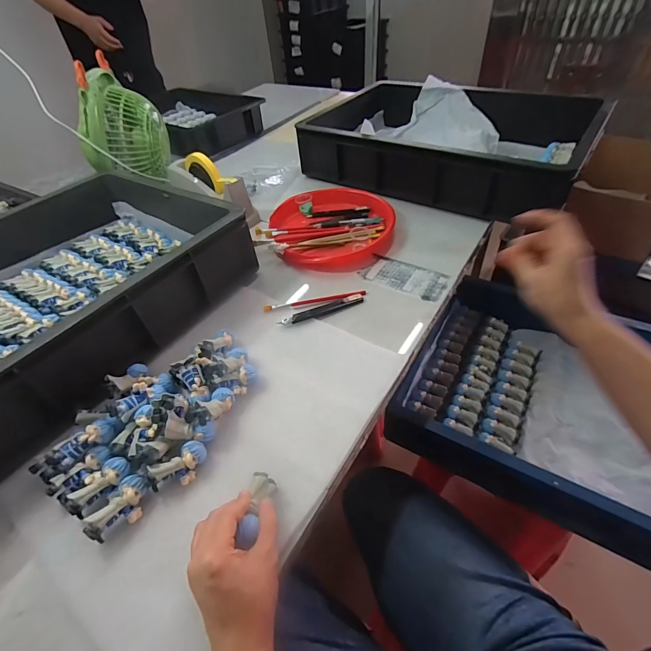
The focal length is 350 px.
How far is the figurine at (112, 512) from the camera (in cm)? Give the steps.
Edges: (90, 539), (148, 481)
True size across the line of sight ~ 8.2 cm
Apparent size = sqrt((148 - 90)**2 + (539 - 481)**2) = 82 px
Distance from the camera = focal length * true size / apparent size = 350 * 8.2 / 82 = 35.0 cm
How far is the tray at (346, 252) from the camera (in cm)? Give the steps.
Edges: (269, 226), (395, 226)
True size across the line of sight ~ 25.6 cm
Apparent size = 395 - 269 = 126 px
Distance from the camera = focal length * true size / apparent size = 350 * 25.6 / 126 = 71.1 cm
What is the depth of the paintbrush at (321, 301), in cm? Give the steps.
Edges: (263, 309), (366, 293)
True size across the line of sight ~ 17.0 cm
Apparent size = sqrt((366 - 263)**2 + (309 - 293)**2) = 104 px
Distance from the camera = focal length * true size / apparent size = 350 * 17.0 / 104 = 57.2 cm
